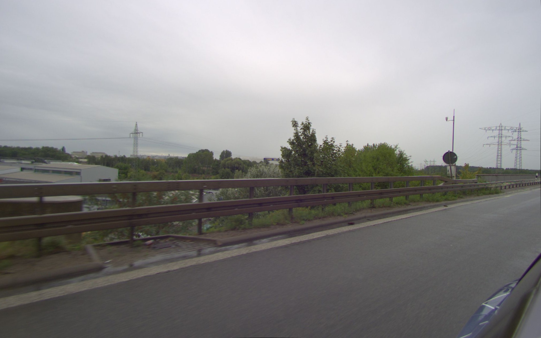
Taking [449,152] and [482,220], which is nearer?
[482,220]

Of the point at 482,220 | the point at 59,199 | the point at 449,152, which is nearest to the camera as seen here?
the point at 59,199

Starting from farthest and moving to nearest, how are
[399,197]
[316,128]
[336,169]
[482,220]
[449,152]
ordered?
1. [449,152]
2. [316,128]
3. [336,169]
4. [399,197]
5. [482,220]

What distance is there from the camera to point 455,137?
61.7 ft

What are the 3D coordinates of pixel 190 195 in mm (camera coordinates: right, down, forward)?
(-2661, 993, 9675)

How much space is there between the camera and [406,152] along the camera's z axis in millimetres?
19334

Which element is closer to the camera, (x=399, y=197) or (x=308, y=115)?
(x=399, y=197)

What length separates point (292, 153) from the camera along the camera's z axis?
16085 mm

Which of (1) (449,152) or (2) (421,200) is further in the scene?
(1) (449,152)

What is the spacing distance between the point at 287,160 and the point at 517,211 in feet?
33.7

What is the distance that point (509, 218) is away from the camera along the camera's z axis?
8212mm

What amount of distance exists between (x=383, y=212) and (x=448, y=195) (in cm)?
626

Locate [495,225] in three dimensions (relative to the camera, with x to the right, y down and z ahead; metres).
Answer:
(5.94, 1.49, 7.26)

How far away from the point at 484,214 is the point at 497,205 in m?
3.43

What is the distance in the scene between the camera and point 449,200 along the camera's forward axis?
12.2 metres

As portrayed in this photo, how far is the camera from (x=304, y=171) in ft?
49.9

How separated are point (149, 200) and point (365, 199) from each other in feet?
24.0

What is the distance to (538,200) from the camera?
526 inches

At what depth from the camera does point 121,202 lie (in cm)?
1009

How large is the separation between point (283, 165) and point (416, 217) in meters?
8.12

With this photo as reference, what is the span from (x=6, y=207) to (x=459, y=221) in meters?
10.3

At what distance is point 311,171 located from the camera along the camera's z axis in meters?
14.9

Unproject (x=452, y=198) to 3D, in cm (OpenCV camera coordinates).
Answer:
(852, 147, 1281)
